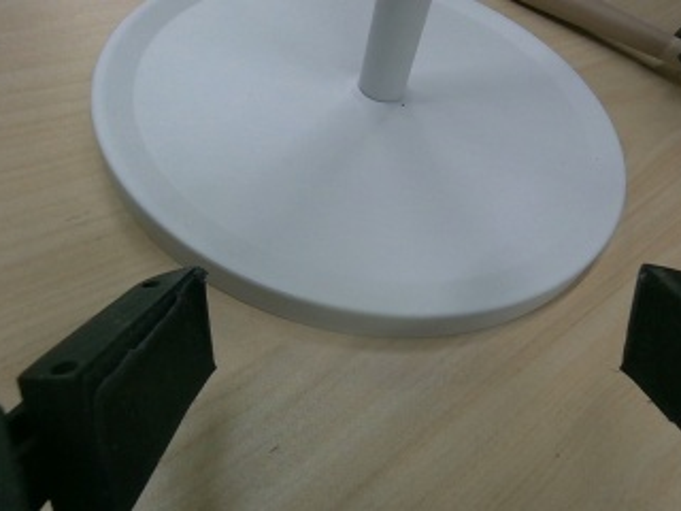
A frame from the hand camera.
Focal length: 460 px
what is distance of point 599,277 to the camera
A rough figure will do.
6 inches.
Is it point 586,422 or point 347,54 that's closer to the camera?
Point 586,422.
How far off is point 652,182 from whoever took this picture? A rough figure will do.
8 inches.
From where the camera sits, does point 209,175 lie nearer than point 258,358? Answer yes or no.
No.
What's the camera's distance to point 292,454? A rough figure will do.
5 inches.
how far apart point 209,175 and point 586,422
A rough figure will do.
5 inches.
